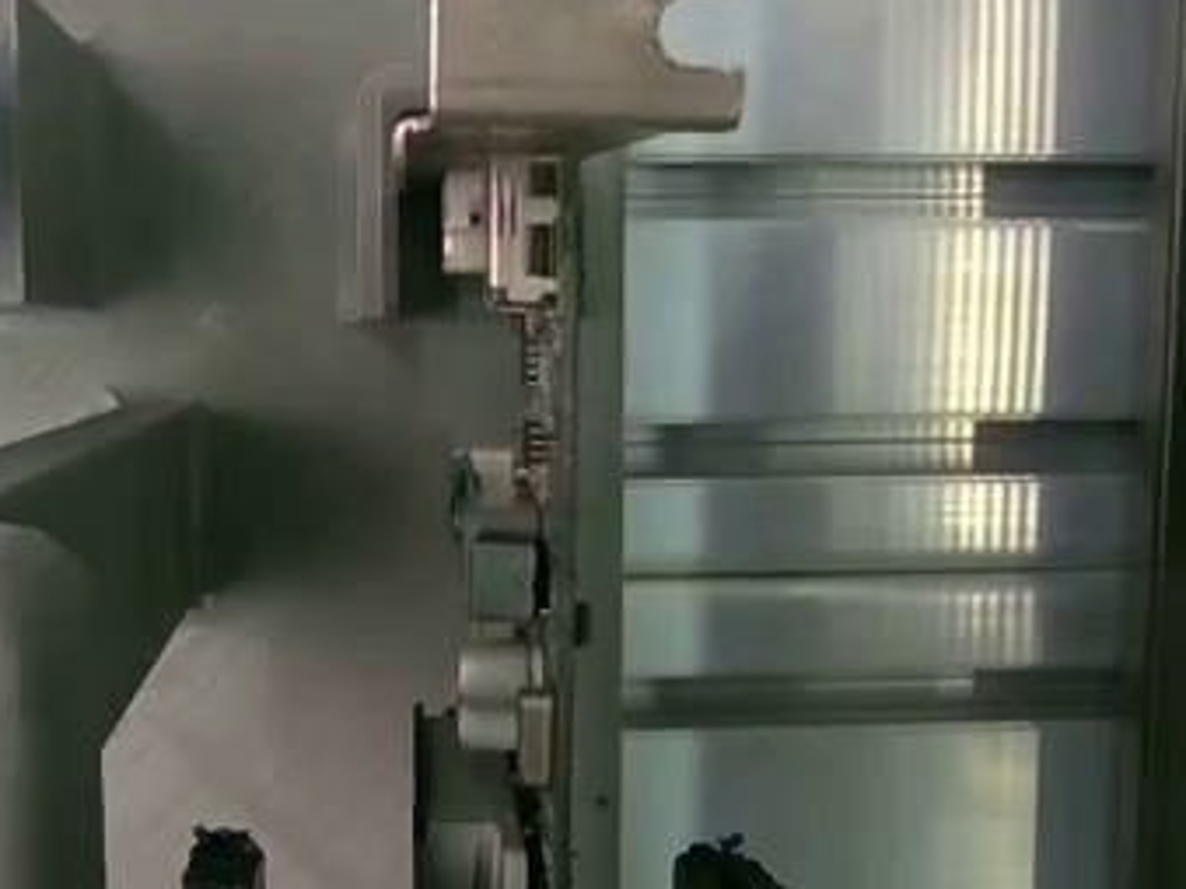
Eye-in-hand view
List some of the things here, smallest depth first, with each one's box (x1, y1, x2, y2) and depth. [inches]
- silver metal component: [441, 158, 567, 308]; 5.0 in
- silver metal component: [465, 532, 542, 626]; 5.4 in
- silver metal component: [458, 637, 553, 752]; 5.4 in

